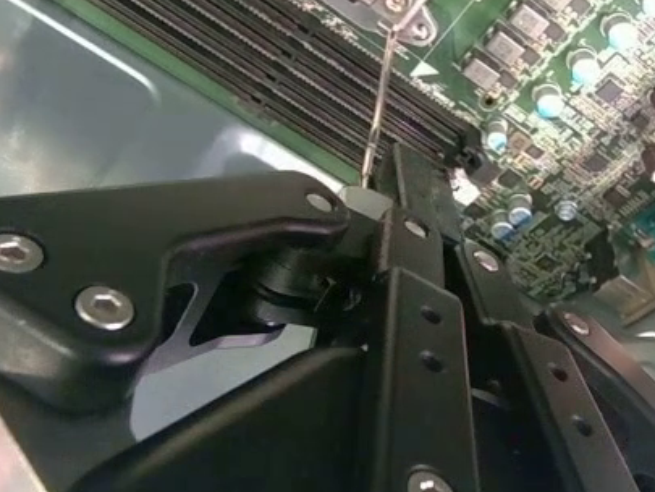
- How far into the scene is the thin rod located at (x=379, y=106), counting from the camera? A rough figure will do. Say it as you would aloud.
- Twenty-one centimetres
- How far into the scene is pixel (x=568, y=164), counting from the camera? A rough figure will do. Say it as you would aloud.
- Twenty-one centimetres
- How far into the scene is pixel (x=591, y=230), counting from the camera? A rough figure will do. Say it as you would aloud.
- Twenty-three centimetres
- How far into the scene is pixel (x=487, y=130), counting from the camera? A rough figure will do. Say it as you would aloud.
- Twenty-one centimetres
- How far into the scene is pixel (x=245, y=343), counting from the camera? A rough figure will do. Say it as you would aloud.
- Eleven centimetres
